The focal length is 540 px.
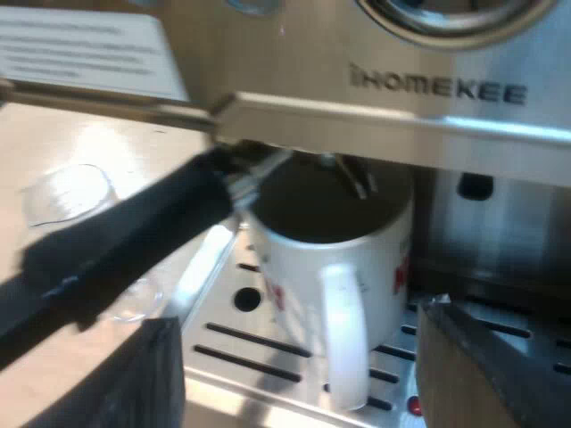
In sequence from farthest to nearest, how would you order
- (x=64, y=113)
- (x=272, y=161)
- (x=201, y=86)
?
(x=64, y=113) > (x=272, y=161) > (x=201, y=86)

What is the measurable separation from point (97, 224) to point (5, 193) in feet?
1.256

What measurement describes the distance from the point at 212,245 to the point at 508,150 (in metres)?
0.261

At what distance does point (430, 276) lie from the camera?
0.328 metres

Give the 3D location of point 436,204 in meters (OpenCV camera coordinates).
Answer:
(0.076, -0.010, 0.292)

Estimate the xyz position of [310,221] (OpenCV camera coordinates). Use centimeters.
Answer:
(0.7, -0.1, 24.4)

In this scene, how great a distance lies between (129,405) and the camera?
8.7 cm

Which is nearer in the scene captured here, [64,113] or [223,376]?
[223,376]

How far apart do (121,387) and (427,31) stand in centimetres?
9.4

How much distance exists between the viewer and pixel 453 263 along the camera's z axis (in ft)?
1.059

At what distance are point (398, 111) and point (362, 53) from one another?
18mm

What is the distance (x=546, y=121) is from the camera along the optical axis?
0.126 m

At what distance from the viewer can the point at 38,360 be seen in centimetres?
38.3

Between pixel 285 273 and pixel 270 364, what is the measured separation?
0.073 metres

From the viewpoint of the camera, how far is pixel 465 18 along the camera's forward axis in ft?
0.379

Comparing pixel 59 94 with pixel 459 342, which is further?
pixel 59 94

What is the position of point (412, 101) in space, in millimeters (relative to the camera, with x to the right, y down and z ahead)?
(29, -30, 134)

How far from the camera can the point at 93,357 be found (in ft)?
1.248

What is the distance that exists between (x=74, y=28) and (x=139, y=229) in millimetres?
64

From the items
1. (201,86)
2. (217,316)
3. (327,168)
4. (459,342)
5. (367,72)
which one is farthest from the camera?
(217,316)

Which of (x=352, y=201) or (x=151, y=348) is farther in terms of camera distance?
(x=352, y=201)

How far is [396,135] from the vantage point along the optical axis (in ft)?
0.471

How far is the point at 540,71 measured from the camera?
4.63 inches
